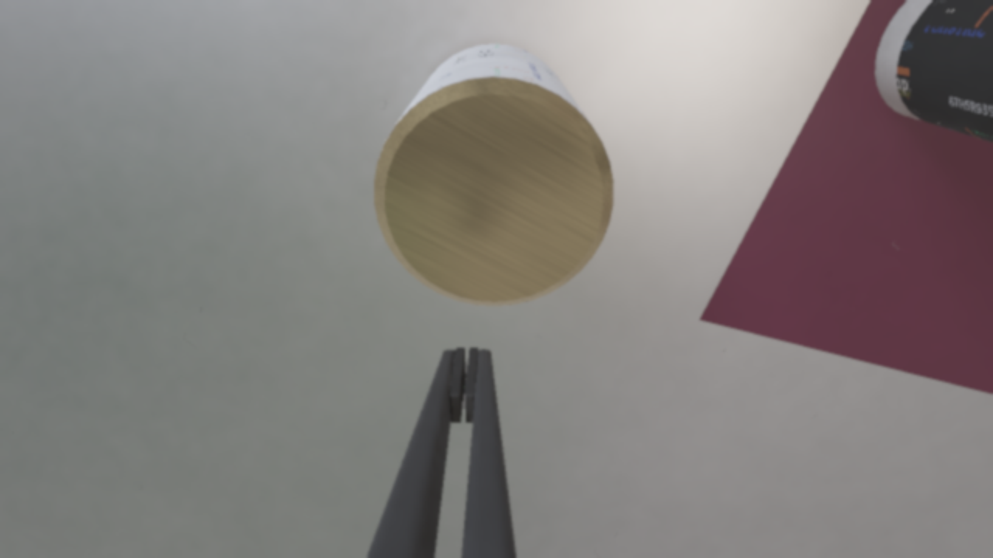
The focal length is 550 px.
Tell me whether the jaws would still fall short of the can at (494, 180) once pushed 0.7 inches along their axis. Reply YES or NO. YES
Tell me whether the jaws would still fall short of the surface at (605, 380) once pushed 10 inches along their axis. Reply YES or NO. NO
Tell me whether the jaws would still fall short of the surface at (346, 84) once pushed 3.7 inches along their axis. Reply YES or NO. YES
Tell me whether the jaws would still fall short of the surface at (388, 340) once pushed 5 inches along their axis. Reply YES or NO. YES
